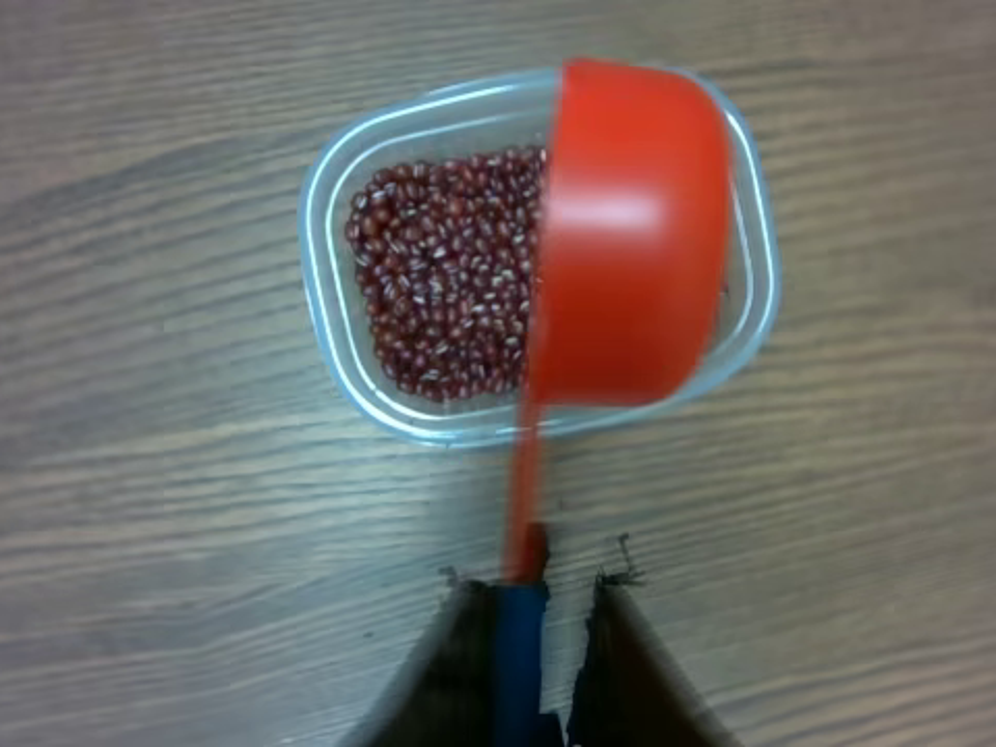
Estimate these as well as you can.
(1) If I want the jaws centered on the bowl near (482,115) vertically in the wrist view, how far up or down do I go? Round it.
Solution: In the gripper's frame, the bowl sits relative to its pointing line, up or down, at 6 centimetres up.
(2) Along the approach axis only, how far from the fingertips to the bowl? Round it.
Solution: Only counting the approach direction, the bowl is forward of the fingertip plane by 17 centimetres.
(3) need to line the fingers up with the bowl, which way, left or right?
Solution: To center on the bowl, the arm must translate left.
